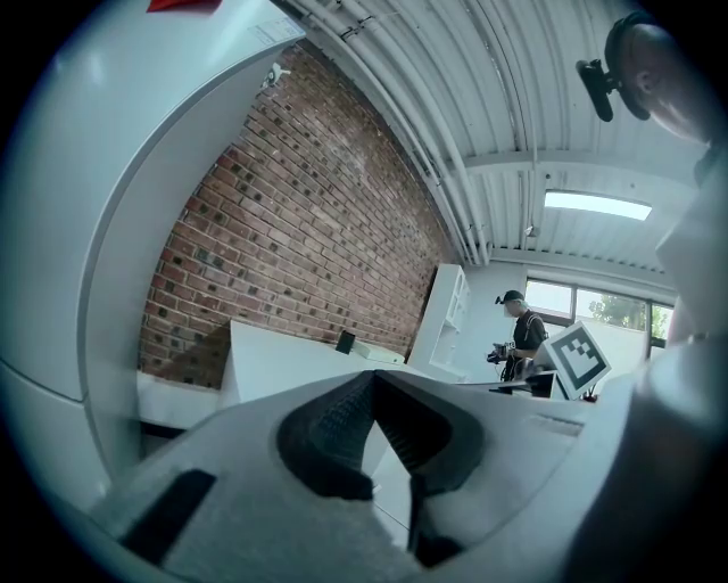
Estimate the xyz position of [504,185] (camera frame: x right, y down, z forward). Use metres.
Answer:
(1.572, -1.173, 1.501)

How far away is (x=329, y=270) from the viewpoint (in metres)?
1.046

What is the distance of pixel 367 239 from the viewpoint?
1.224 meters

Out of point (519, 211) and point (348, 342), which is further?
point (519, 211)

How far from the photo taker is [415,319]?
1898 millimetres

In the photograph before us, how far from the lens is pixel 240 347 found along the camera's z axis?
503 mm

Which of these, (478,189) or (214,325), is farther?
(478,189)

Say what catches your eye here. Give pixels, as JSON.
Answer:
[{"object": "window", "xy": [613, 308]}, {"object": "cap", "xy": [514, 296]}]

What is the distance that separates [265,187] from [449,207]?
188.9cm

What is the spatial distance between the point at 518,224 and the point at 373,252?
226.8 centimetres

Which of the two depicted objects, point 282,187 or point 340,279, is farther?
point 340,279

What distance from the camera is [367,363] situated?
3.233 ft

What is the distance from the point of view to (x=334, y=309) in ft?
3.671

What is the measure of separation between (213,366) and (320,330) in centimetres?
62.9

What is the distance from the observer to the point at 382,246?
4.412ft

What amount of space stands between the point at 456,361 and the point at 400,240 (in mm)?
2115

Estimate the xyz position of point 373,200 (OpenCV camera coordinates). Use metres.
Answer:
(0.046, -0.637, 1.198)

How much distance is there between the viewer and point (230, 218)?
24.62 inches
